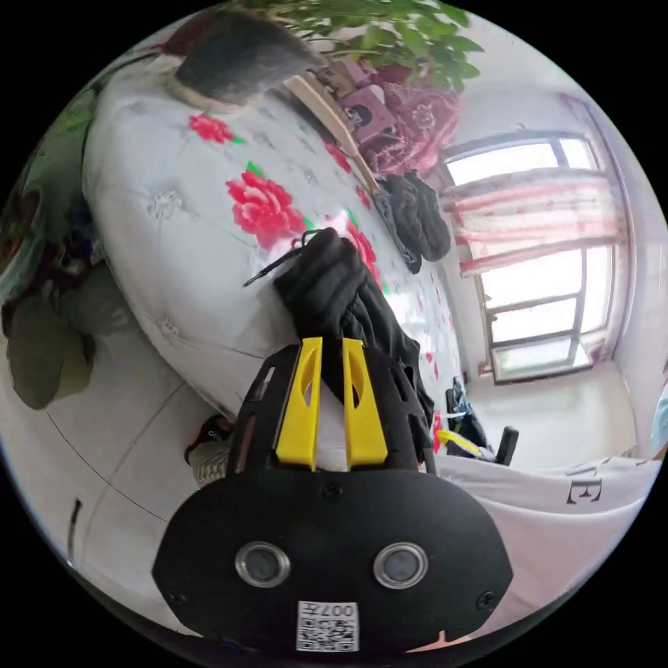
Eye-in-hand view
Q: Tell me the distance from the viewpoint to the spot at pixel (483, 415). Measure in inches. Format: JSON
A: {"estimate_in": 81.1}
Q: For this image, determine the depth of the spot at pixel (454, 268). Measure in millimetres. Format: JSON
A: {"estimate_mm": 1724}
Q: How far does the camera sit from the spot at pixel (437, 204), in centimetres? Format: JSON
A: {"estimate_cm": 54.4}
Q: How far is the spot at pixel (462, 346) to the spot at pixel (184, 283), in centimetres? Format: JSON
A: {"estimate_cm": 273.7}
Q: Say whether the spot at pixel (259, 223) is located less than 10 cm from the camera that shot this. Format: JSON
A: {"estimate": false}
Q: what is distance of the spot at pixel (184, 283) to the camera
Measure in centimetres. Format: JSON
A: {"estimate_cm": 13.5}
